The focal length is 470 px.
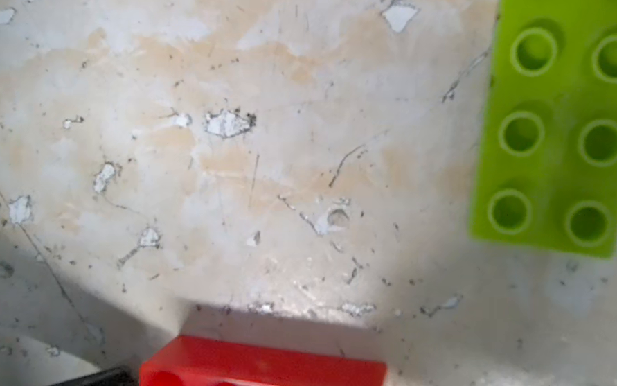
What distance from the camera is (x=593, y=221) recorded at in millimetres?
98

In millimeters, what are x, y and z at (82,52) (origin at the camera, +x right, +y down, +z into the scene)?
(-66, -39, 139)

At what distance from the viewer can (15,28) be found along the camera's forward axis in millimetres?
145

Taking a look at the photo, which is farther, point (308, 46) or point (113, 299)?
point (113, 299)

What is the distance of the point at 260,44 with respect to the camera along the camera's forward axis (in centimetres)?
12.4

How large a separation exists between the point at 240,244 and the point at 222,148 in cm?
2.6

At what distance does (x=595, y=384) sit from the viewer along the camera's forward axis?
4.40 inches

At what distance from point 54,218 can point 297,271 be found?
0.08 metres

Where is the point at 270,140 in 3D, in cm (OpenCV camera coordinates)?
(-1.0, -1.3, 12.7)

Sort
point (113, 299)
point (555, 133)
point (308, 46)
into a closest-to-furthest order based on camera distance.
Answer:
point (555, 133) → point (308, 46) → point (113, 299)

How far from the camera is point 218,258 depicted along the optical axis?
135 millimetres

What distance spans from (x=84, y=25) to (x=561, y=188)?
5.27 inches

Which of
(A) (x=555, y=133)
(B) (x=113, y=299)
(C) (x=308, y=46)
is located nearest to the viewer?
(A) (x=555, y=133)

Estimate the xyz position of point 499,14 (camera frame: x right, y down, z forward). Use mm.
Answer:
(42, -36, 100)

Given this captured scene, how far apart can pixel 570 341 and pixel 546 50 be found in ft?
0.22

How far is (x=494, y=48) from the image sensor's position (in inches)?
4.32

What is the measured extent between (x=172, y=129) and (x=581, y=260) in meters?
0.11

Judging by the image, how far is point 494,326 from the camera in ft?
0.38

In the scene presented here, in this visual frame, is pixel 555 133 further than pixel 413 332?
No

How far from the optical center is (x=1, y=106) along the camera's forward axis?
0.489 ft

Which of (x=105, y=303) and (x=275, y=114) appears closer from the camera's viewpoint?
(x=275, y=114)

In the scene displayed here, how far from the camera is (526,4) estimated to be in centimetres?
9.7

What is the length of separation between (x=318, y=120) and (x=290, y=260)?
3.6 centimetres
